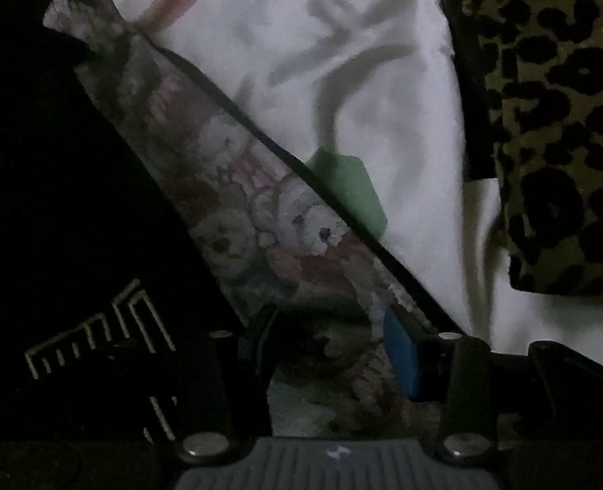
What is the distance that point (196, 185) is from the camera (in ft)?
0.66

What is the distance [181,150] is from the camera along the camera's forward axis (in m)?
0.21

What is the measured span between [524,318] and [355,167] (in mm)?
99

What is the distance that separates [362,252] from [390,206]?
3.3cm

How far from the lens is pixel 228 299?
0.18 m

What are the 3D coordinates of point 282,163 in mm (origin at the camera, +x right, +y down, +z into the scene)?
(-8, -34, 188)

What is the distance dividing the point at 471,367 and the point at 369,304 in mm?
73

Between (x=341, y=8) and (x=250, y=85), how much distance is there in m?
0.08

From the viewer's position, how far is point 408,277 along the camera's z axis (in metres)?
0.17

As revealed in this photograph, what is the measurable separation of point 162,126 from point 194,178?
0.04 m

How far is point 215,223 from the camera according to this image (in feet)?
0.63

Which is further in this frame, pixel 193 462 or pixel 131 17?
pixel 131 17

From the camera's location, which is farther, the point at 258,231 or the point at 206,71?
the point at 206,71

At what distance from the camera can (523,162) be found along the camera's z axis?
5.91 inches

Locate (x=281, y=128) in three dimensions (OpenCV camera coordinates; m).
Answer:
(-0.010, -0.056, 0.212)

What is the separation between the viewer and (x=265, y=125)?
21.6 cm

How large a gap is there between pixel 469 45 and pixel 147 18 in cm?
25.4

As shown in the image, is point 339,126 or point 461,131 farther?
point 339,126

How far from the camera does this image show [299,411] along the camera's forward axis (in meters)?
0.15

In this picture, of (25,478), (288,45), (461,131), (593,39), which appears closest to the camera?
(25,478)

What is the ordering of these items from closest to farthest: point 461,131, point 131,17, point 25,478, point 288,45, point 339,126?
1. point 25,478
2. point 461,131
3. point 339,126
4. point 288,45
5. point 131,17

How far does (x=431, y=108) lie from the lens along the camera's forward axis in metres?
0.20

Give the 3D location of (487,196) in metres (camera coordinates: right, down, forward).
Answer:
(0.078, -0.020, 0.176)
